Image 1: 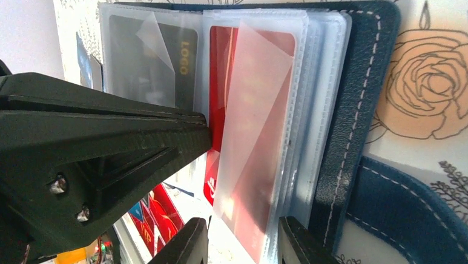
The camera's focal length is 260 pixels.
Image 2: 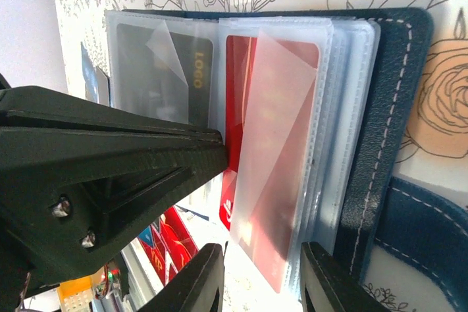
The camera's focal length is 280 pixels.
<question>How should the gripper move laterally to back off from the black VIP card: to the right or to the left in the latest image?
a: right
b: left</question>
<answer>a: right</answer>
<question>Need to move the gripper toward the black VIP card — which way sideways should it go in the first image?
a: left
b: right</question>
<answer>a: left</answer>
